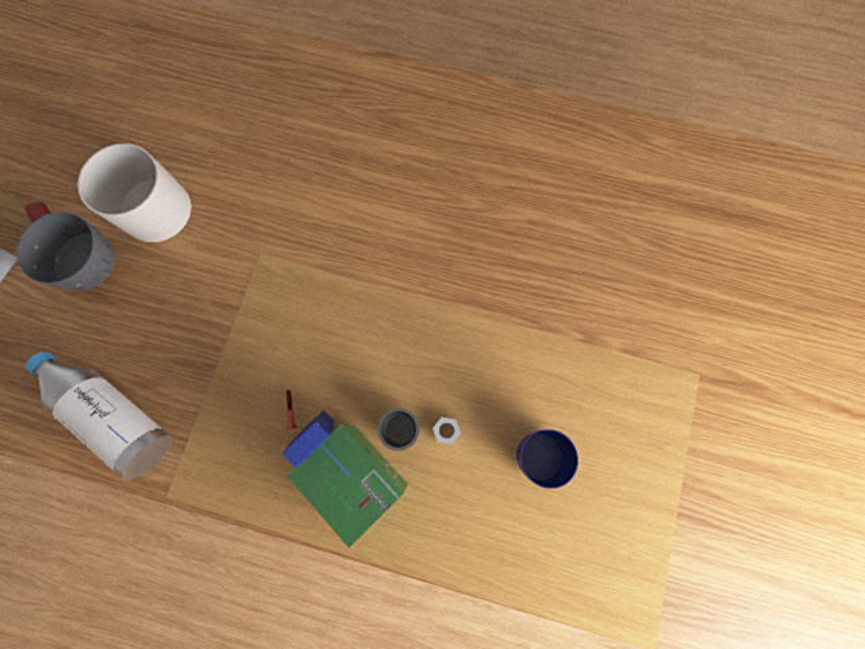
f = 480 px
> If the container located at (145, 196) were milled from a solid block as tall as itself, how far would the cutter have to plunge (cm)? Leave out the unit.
8.3
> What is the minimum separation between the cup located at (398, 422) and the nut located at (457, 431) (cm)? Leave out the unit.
1.8
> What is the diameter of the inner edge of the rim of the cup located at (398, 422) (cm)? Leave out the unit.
4.4
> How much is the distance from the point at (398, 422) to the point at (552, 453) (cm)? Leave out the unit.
20.6
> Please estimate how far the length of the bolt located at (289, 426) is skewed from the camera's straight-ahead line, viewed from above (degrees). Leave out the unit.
8
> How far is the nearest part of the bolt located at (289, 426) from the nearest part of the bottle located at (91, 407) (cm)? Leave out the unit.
14.3
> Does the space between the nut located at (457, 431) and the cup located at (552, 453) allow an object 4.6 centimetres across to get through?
yes
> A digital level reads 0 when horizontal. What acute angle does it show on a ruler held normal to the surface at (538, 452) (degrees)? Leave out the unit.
90
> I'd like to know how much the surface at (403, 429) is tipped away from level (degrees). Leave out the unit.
0
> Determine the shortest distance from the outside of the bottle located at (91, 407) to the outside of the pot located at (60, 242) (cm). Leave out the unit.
8.8
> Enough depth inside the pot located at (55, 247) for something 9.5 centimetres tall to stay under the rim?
no
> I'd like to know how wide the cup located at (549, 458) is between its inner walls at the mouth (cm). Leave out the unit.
6.7
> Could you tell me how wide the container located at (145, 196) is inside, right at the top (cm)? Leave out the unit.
9.9
